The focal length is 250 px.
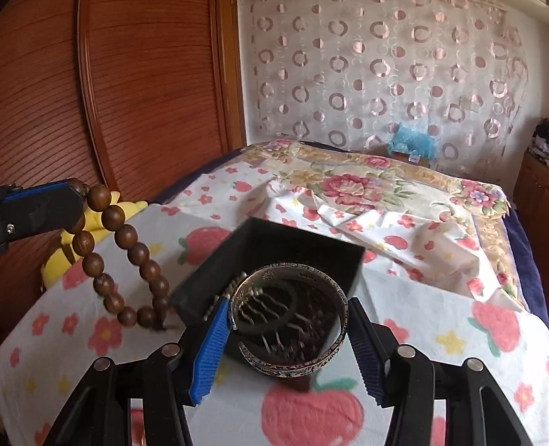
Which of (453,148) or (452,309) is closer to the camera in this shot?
(452,309)

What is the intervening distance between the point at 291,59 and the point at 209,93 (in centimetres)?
104.6

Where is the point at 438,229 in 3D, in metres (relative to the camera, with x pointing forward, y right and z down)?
(0.653, 0.517, 0.012)

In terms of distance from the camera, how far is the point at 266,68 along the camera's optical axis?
1864 millimetres

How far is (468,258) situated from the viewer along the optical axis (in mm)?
478

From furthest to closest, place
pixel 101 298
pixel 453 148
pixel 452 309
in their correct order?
pixel 453 148, pixel 101 298, pixel 452 309

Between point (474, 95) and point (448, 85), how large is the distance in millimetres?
218

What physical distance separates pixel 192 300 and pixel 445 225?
2.501 feet

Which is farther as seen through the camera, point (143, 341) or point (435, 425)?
point (143, 341)

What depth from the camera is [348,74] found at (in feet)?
5.24

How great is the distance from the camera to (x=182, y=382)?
0.06 meters

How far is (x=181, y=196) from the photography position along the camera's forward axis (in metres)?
0.84

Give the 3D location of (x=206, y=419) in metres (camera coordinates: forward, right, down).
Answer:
(0.144, -0.058, 0.154)

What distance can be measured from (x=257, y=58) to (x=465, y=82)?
1707 mm

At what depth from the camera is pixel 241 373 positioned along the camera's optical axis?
0.18m

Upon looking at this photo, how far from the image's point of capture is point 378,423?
0.419ft

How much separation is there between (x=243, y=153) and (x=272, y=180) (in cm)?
37.1

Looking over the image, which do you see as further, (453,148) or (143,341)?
(453,148)

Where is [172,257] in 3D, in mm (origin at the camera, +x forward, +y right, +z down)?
(311, -138, 44)

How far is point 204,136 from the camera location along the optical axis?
1175mm

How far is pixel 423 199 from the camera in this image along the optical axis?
0.90 metres

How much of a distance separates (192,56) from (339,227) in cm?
102.0

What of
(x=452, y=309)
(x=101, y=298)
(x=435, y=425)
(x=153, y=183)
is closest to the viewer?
(x=435, y=425)
